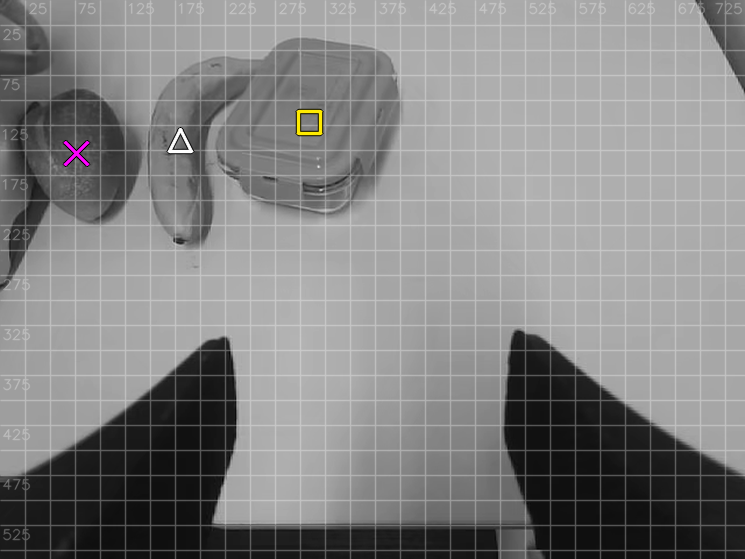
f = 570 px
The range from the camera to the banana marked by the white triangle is 430 mm.
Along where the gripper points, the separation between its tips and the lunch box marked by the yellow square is 299 mm.
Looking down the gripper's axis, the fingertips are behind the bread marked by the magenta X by 299 mm.
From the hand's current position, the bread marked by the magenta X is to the left.
